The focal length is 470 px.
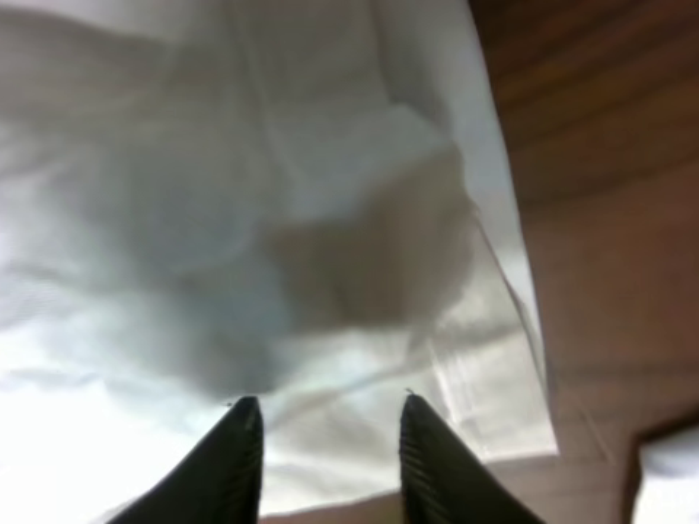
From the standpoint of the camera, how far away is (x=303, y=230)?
0.367 feet

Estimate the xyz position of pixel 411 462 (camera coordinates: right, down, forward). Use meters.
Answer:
(0.011, 0.035, 0.082)

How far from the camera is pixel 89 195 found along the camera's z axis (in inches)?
4.23

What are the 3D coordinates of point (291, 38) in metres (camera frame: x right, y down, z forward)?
(-0.011, -0.044, 0.091)

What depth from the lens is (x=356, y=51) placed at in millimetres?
92

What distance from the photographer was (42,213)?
109 millimetres

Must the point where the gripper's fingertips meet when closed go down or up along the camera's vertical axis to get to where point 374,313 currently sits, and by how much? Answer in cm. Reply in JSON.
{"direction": "up", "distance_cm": 2.1}

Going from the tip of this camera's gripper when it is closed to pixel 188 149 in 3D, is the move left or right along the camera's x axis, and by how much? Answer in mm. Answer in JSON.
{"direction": "left", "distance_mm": 32}

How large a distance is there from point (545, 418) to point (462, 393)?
28 millimetres

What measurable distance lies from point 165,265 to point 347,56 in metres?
0.065

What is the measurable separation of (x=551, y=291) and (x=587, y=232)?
1.7 cm

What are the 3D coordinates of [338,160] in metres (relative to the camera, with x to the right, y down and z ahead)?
(-0.002, -0.022, 0.104)

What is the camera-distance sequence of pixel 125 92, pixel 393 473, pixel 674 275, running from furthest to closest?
pixel 393 473
pixel 674 275
pixel 125 92

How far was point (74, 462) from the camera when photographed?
0.146 metres

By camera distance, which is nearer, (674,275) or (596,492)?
(674,275)

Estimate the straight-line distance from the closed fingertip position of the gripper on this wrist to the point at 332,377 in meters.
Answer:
0.038

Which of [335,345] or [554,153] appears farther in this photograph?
[335,345]

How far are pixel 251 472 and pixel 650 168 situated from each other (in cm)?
10.3

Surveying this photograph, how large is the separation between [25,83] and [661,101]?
0.132 meters

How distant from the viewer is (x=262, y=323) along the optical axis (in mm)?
125

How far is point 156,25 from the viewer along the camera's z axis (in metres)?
0.090

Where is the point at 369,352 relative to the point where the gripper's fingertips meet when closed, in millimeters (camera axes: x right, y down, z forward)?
(9, -10, 33)

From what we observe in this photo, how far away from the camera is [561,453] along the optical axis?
149 millimetres

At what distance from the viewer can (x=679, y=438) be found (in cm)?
14.1

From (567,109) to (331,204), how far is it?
0.054 meters

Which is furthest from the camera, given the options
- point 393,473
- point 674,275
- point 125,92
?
point 393,473
